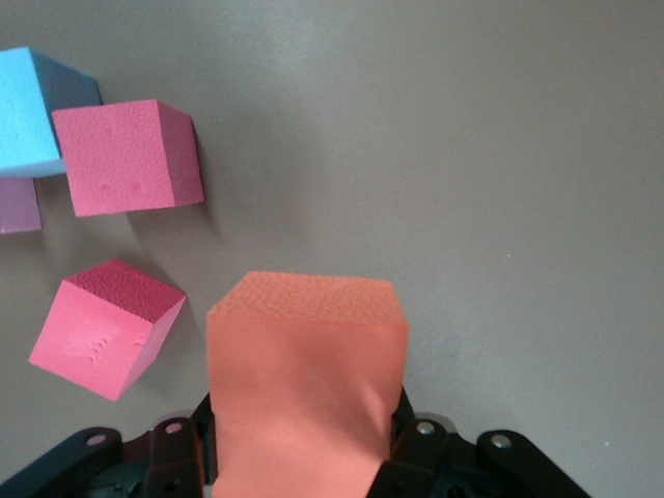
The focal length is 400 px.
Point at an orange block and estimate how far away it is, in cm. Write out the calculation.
Position in the image: (307, 348)
Endpoints: (210, 384), (400, 384)
Apparent size = 400 - 210 = 190 px
Actual size ≈ 5.6 cm
Depth = focal length × actual size / apparent size = 400 × 5.6 / 190 = 11.8 cm
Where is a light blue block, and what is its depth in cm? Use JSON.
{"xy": [37, 85], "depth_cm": 21.8}
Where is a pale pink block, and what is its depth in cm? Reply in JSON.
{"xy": [19, 210], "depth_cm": 27.3}
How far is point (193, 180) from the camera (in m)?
0.272
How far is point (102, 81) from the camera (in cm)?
27.5
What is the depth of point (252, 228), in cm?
29.6
